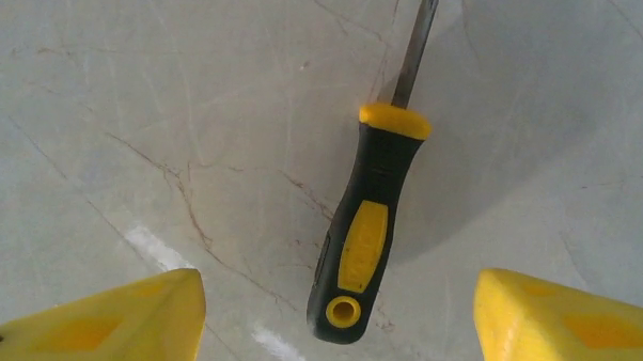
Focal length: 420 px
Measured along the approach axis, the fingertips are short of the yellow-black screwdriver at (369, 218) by 12 millimeters.
